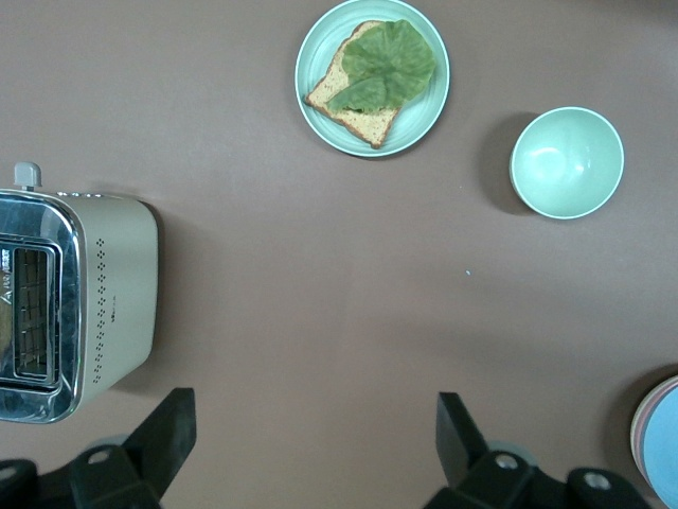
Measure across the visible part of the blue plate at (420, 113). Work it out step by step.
Actual span ≈ 20.1 cm
Edges: (296, 78), (449, 78)
Span in pixels = 449 - 296 = 153 px
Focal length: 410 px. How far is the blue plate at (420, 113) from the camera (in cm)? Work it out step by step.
Depth = focal length · actual span / span in pixels = 410 · 20.1 / 153 = 53.9 cm
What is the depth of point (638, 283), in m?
0.563
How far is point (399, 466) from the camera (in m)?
0.612
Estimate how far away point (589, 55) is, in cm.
53.2
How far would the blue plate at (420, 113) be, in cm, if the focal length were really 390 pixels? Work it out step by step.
Depth = focal length · actual span / span in pixels = 390 · 20.1 / 153 = 51.2 cm
